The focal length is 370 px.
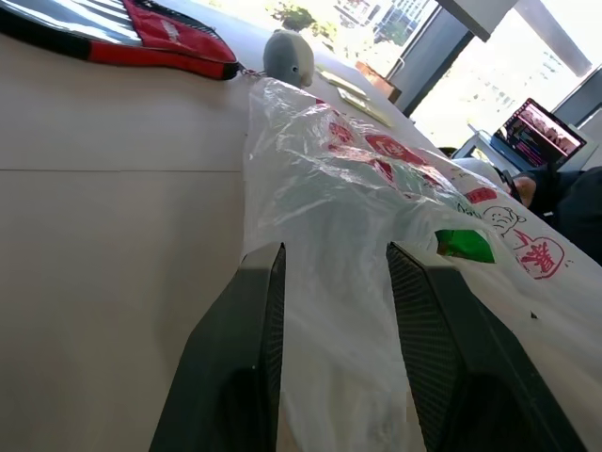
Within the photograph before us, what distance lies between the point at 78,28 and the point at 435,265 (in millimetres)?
362

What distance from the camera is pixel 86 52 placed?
1.008ft

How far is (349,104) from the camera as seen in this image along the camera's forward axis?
65.6 cm

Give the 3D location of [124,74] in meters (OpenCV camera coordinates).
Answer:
(-0.161, -0.140, 0.332)

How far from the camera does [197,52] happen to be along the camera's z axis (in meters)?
0.402

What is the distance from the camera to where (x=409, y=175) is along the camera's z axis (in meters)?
0.255

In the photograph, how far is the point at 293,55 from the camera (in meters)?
0.495

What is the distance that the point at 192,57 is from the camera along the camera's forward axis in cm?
39.5

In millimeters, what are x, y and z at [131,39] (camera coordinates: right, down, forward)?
(-161, -180, 344)

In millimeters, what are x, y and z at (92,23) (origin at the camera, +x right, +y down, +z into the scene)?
(-190, -188, 330)

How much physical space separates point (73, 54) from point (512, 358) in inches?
14.59

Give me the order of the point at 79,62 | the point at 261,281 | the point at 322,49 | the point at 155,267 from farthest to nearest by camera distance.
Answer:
the point at 322,49, the point at 79,62, the point at 155,267, the point at 261,281

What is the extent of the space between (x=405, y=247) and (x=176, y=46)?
1.256 feet

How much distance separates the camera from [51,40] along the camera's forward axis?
29.1cm

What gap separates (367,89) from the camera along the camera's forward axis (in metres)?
0.783

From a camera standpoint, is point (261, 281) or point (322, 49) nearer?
point (261, 281)

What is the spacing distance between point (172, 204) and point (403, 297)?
0.190 meters

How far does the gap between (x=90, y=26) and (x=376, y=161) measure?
0.932 ft

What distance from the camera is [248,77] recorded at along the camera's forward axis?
1.600ft

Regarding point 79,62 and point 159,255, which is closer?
point 159,255

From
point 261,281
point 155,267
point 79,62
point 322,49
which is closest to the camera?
point 261,281

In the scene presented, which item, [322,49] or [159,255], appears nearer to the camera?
[159,255]
